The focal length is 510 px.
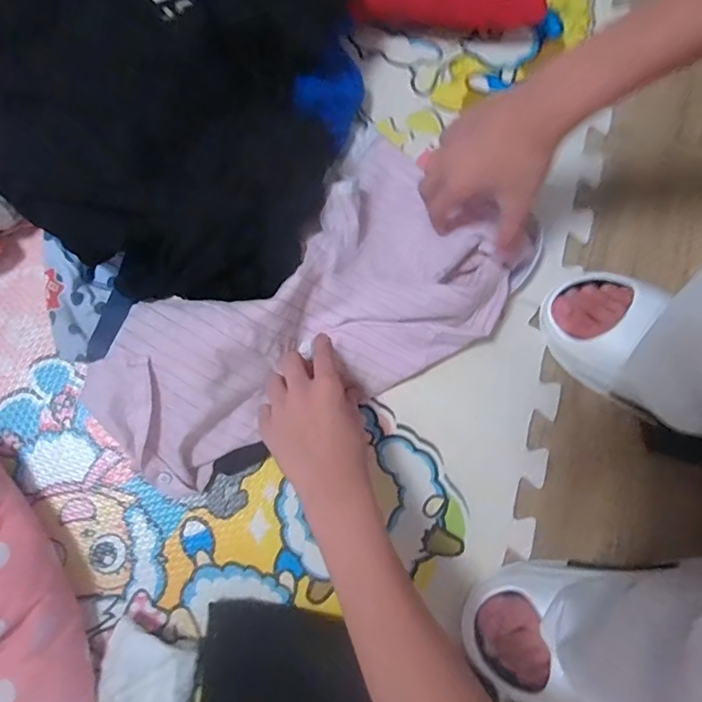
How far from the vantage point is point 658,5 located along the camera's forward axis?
30.1cm

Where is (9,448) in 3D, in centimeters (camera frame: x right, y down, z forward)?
(-32.7, 9.2, 46.8)

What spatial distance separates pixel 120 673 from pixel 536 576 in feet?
1.18

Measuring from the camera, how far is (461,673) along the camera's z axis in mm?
318

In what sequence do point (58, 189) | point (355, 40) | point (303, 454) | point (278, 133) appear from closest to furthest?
point (303, 454)
point (58, 189)
point (278, 133)
point (355, 40)

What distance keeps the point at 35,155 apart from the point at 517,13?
0.51m

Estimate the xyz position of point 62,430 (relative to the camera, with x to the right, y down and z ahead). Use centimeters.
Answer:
(-28.1, 7.7, 47.9)

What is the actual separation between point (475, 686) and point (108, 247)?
0.44 m

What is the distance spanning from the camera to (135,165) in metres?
0.45

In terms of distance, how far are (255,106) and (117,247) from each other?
0.620 feet

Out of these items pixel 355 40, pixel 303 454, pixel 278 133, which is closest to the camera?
pixel 303 454

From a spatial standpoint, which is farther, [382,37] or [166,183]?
[382,37]

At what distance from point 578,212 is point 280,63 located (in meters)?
0.34

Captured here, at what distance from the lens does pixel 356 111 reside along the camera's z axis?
1.725ft

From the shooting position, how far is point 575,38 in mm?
589

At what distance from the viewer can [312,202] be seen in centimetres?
50.9

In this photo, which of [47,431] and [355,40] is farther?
[355,40]

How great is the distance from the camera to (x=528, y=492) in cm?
50.3

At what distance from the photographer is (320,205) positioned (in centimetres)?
51.1

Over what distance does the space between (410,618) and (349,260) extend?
0.30m

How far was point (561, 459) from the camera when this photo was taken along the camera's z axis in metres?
0.51

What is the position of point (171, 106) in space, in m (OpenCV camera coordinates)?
(-0.164, -0.224, 0.444)
